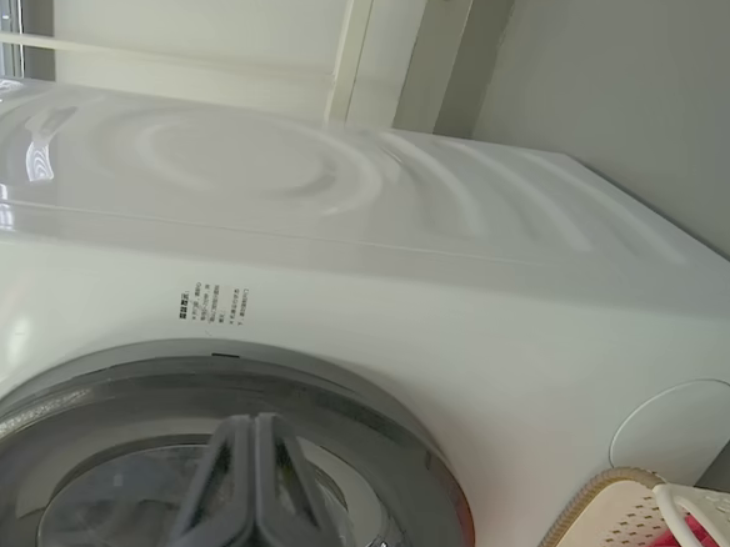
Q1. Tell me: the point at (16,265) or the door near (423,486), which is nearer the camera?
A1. point at (16,265)

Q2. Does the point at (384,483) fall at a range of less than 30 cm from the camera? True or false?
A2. False

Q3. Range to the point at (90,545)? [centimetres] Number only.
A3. 48.1

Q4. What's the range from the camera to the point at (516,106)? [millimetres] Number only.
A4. 1212

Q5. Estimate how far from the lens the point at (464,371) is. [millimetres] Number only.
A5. 471

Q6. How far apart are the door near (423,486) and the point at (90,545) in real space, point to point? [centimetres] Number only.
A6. 29.8

